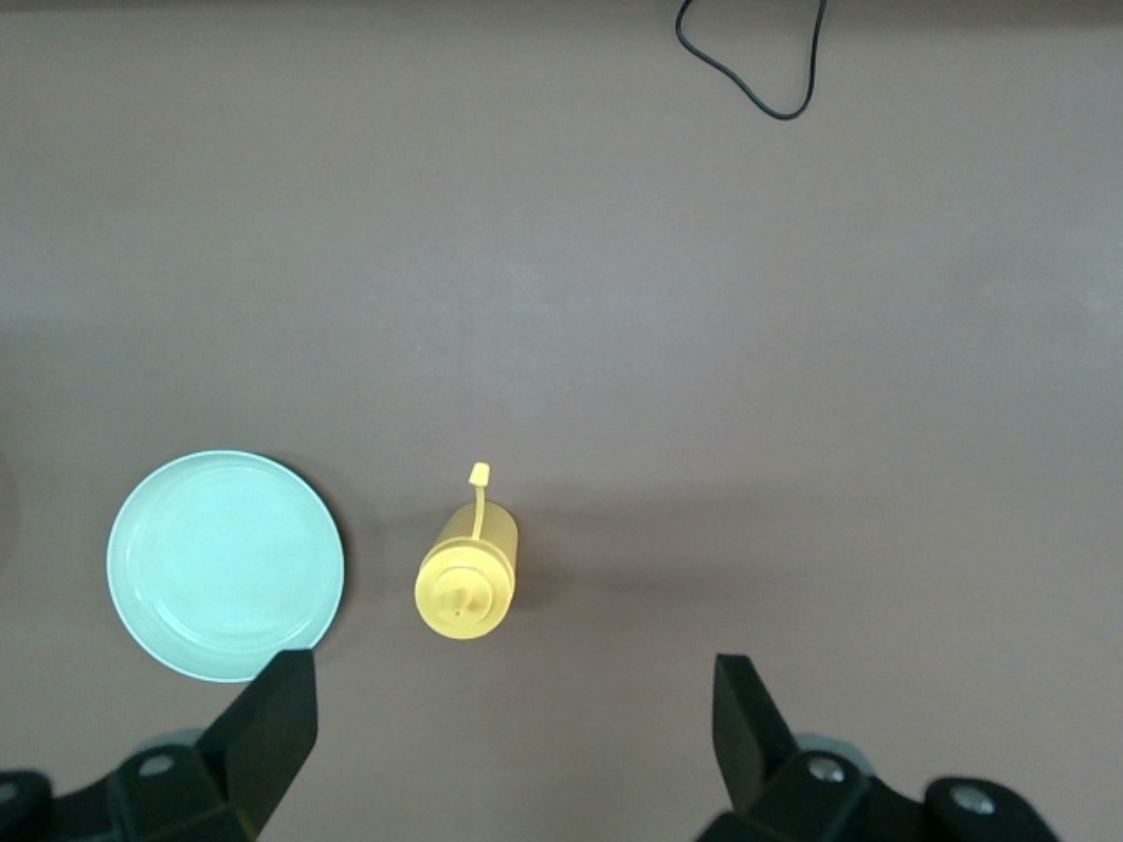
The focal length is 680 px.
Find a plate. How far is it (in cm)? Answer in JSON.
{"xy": [223, 565], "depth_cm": 58.4}
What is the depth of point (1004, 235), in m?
0.590
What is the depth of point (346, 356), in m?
0.585
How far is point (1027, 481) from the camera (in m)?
0.601
